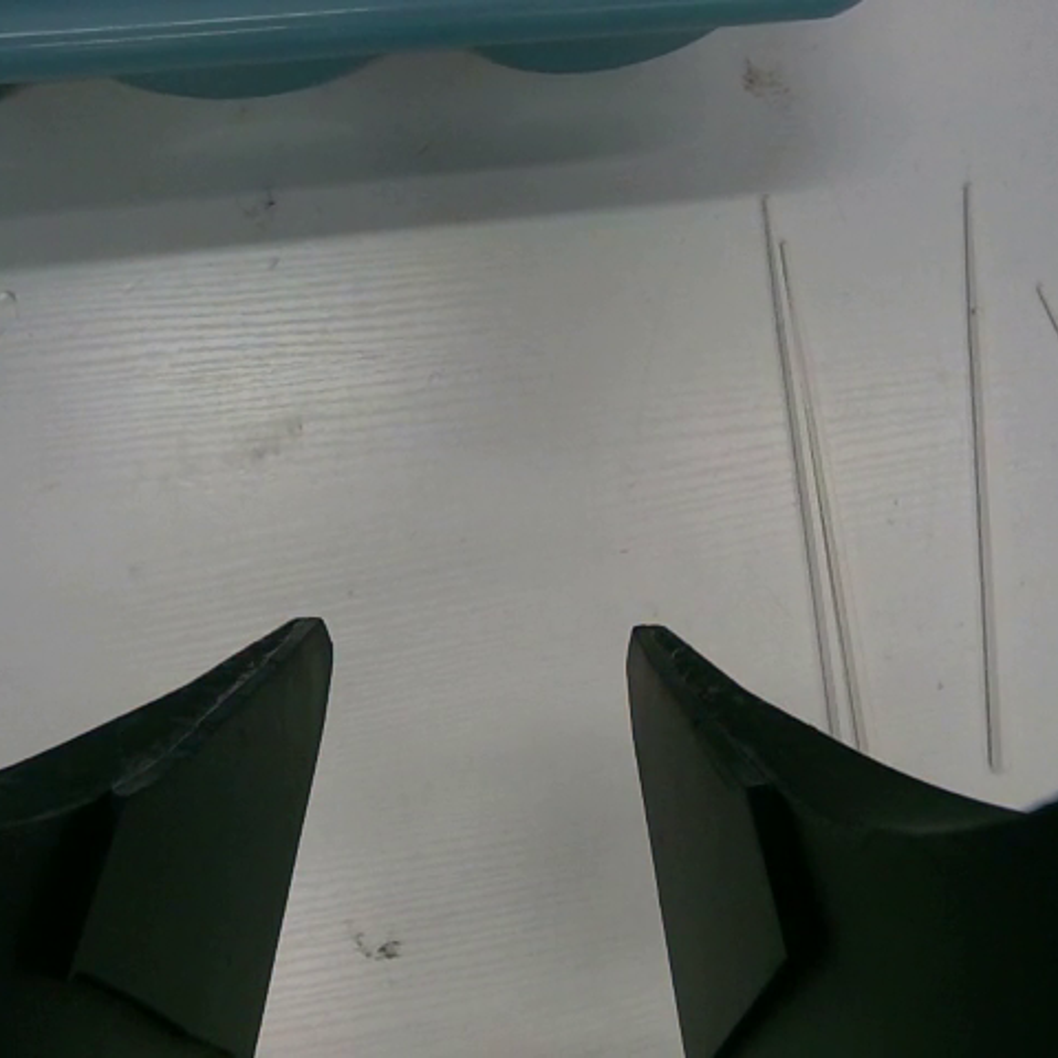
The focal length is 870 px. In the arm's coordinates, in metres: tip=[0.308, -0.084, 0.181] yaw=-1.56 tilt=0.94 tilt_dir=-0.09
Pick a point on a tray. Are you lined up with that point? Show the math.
Tray: pixel (254, 45)
Going straight down, the gripper lands at: (433, 613)
Offset right in the image ~ -0.051 m
Offset up in the image ~ 0.151 m
Image right, in the arm's axes = (cos(yaw), sin(yaw)) = (cos(-1.56), sin(-1.56)) = (0.011, -1.000)
Image up, in the arm's axes = (-sin(yaw), cos(yaw)) = (1.000, 0.011)
Move = offset right * image right + offset up * image up = -0.051 * (0.011, -1.000) + 0.151 * (1.000, 0.011) = (0.150, 0.053) m
Target = tip + move = (0.308, -0.084) + (0.150, 0.053) = (0.458, -0.031) m
Length of the move = sqrt(0.150**2 + 0.053**2) = 0.159 m
Lined up (within 0.02 m)? 0.159 >= 0.02, so no
